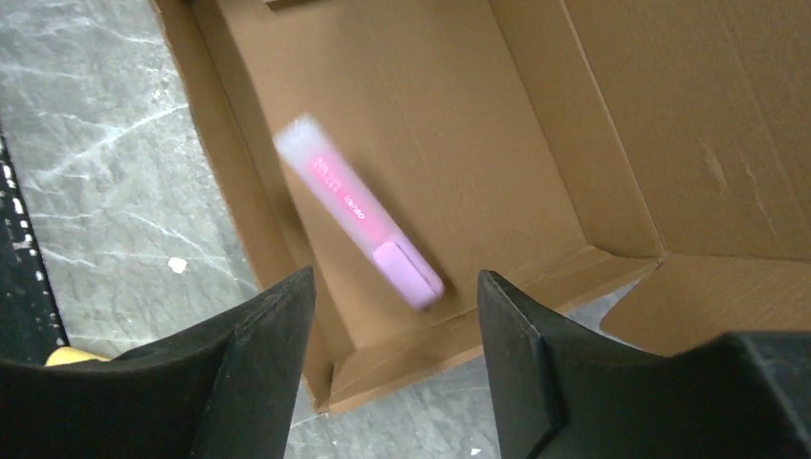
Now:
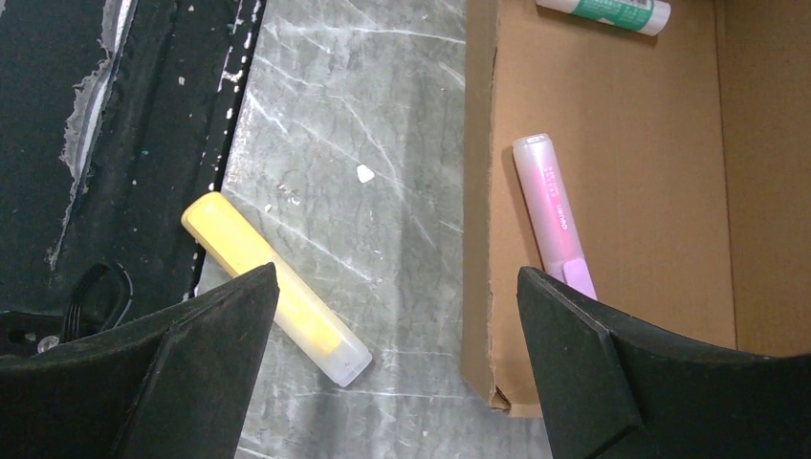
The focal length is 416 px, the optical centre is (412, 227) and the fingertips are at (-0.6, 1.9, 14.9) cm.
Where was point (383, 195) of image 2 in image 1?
[202, 274]
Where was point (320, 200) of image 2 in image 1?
[153, 305]
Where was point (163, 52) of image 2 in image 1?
out of view
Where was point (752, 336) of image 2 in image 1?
[592, 227]
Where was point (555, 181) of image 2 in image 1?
[332, 171]
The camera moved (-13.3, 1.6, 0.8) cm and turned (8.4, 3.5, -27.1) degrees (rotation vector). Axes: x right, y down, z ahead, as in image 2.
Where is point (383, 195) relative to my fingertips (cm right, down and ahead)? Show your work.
In image 1: (202, 274)
Lens distortion: small
Corrected for the turn = (202, 274) rotated by (-8.4, -3.5, 27.1) degrees = (155, 225)
Disparity in x = 155 - 383 = -228 px
Pixels from centre = 155 - 412 = -257 px
Depth = (focal length · move right - pixels from centre · move ahead) / disparity = (416 · (-13.3) - (-257) · 0.8) / (-228) = (-5532.8 - (-205.6)) / (-228) = -5327.2 / (-228) = 23.4 cm
Right of the camera = (x - centre x) · depth / focal length = (383 - 412) · 23.4 / 416 = -1.6 cm
Down from the camera = (y - centre y) · depth / focal length = (195 - 227) · 23.4 / 416 = -1.8 cm
Offset = (right, down, depth) - fingertips = (-1.6, -1.8, 23.4) - (-0.6, 1.9, 14.9) = (-1.0, -3.7, 8.5) cm
If I closed now, would that point be between the fingertips? no
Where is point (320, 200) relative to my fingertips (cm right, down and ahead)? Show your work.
In image 1: (153, 305)
Lens distortion: small
Corrected for the turn = (153, 305) rotated by (-8.4, -3.5, 27.1) degrees = (90, 230)
Disparity in x = 90 - 320 = -230 px
Pixels from centre = 90 - 412 = -322 px
Depth = (focal length · move right - pixels from centre · move ahead) / disparity = (416 · (-13.3) - (-322) · 0.8) / (-230) = (-5532.8 - (-257.6)) / (-230) = -5275.2 / (-230) = 22.9 cm
Right of the camera = (x - centre x) · depth / focal length = (320 - 412) · 22.9 / 416 = -5.1 cm
Down from the camera = (y - centre y) · depth / focal length = (200 - 227) · 22.9 / 416 = -1.5 cm
Offset = (right, down, depth) - fingertips = (-5.1, -1.5, 22.9) - (-0.6, 1.9, 14.9) = (-4.5, -3.4, 8.0) cm
If I closed now, would that point be between the fingertips? no
